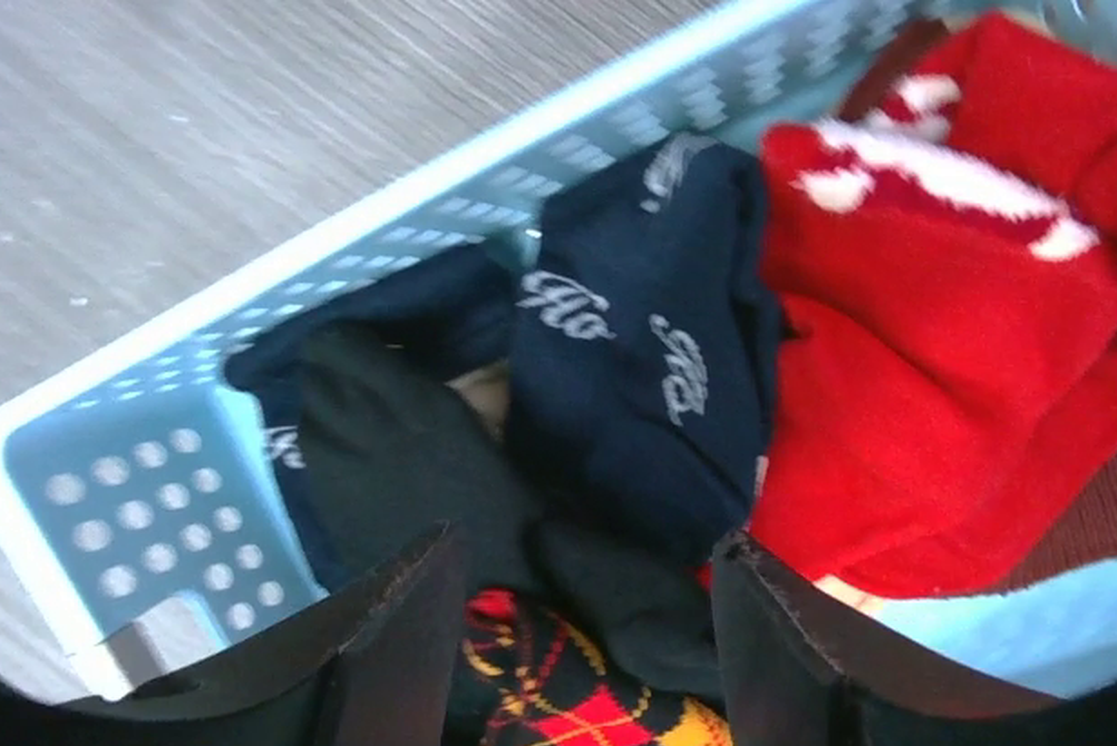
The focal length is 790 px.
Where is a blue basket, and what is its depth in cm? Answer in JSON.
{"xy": [118, 471], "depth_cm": 23.1}
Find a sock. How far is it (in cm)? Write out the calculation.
Position in the image: (648, 309)
Edges: (624, 534), (667, 142)
Size in pixels = √((667 - 624)² + (534 - 142)²) = 394 px
Real size ≈ 10.1 cm
Depth = focal length · real size / size in pixels = 790 · 10.1 / 394 = 20.3 cm
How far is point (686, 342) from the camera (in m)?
0.19
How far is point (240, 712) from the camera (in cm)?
5.9
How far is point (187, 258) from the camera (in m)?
0.27
